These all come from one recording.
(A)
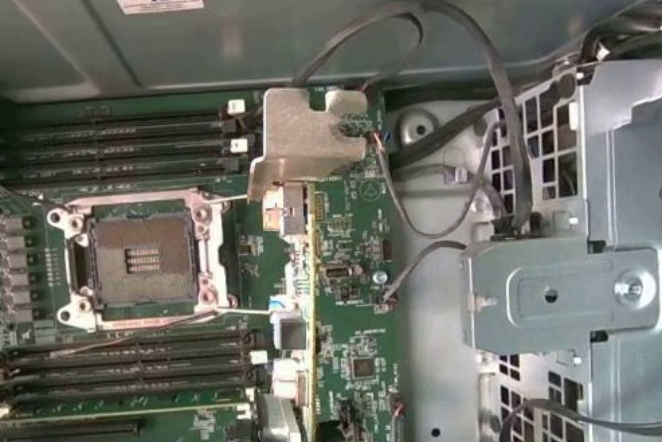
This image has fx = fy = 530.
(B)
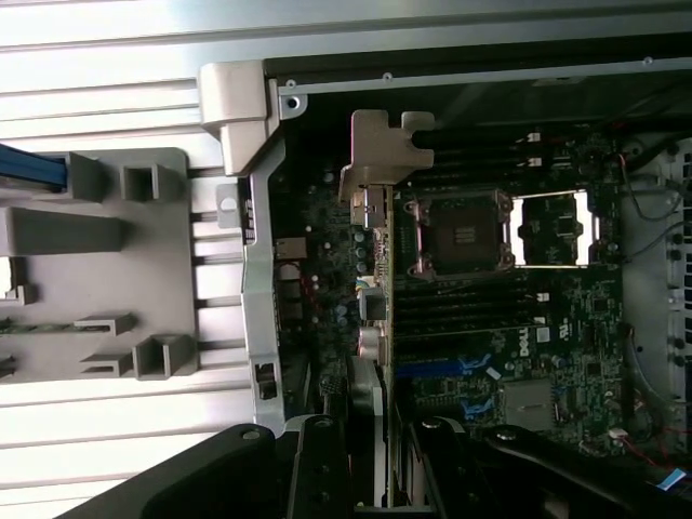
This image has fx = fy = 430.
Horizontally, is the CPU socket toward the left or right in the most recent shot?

right

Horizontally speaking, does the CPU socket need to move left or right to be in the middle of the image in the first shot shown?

right

